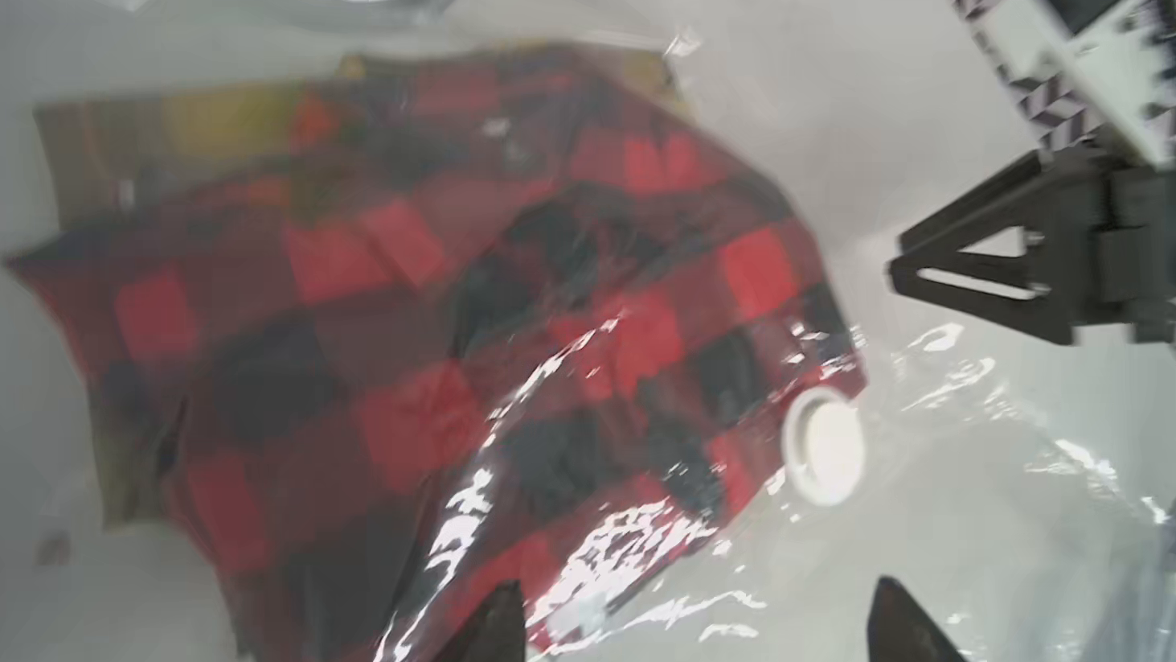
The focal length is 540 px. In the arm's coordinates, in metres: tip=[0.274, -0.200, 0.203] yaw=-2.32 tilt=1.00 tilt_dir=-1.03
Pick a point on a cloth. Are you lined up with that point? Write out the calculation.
Cloth: pixel (444, 416)
Where the gripper would land, going straight down: (487, 564)
Gap right in the picture ≈ -0.033 m
Gap up in the picture ≈ 0.047 m
Picture right, in the arm's axes = (cos(yaw), sin(yaw)) = (cos(-2.32), sin(-2.32)) = (-0.681, -0.732)
Picture up, in the arm's axes = (-sin(yaw), cos(yaw)) = (0.732, -0.681)
Move = gap right * picture right + gap up * picture up = -0.033 * (-0.681, -0.732) + 0.047 * (0.732, -0.681) = (0.057, -0.008) m
New position = tip + move = (0.274, -0.200) + (0.057, -0.008) = (0.331, -0.208) m
Distance to move = sqrt(0.057^2 + (-0.008)^2) = 0.058 m
Lined up (within 0.02 m)? 0.058 >= 0.02, so no
